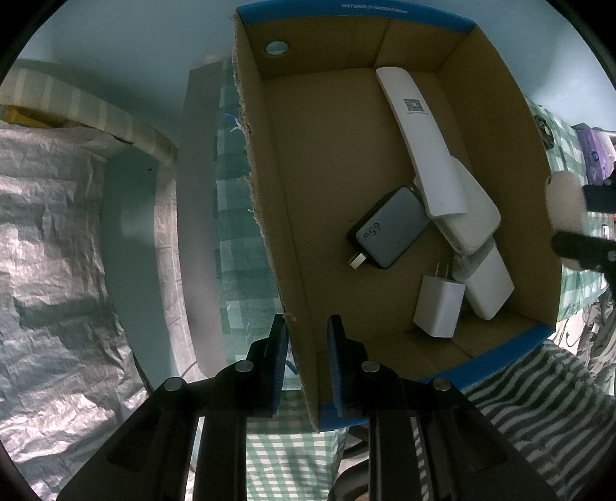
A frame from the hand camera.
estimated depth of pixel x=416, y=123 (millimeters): 176
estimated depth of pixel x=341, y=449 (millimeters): 634
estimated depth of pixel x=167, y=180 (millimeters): 523
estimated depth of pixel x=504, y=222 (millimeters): 175
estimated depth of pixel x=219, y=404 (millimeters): 57
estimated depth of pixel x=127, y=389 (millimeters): 226
